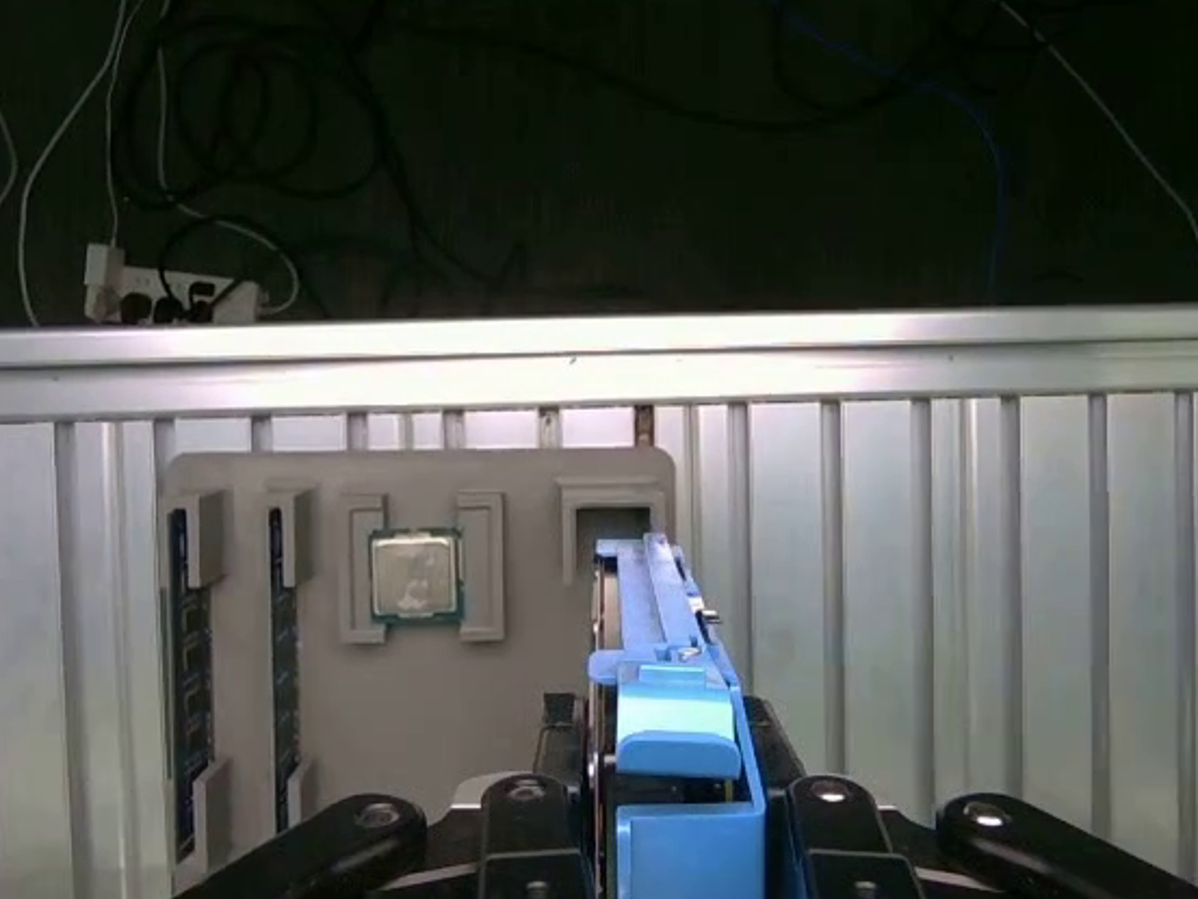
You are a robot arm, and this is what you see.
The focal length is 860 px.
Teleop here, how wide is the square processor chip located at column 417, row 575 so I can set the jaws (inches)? I'd say 1.4 inches.
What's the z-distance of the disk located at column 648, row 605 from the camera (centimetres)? The depth is 18.2 centimetres.
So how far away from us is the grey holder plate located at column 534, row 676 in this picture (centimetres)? The grey holder plate located at column 534, row 676 sits about 35.1 centimetres away.
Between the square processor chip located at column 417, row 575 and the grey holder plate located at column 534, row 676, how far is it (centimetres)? Close to 6.5 centimetres.
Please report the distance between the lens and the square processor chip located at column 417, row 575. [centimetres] I'd say 33.7 centimetres.
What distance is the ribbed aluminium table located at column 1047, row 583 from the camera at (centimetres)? About 37.1 centimetres from the camera.
